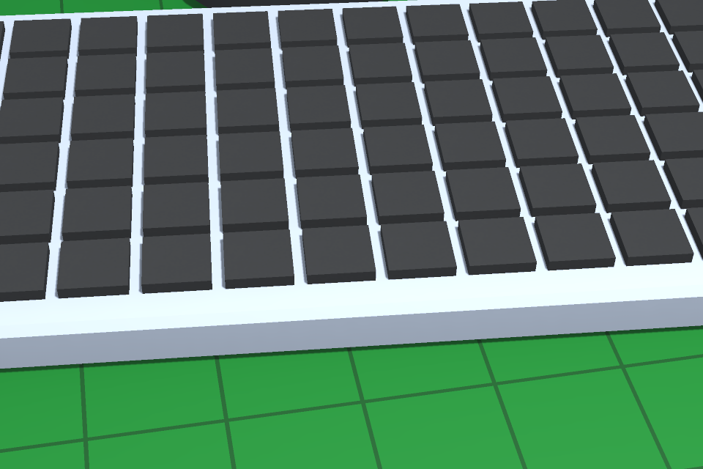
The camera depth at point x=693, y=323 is 31.0 centimeters.
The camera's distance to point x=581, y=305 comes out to 30.2 centimeters.
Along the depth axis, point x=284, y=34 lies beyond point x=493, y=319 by 6.9 centimeters.
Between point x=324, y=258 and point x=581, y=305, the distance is 6.1 centimeters.
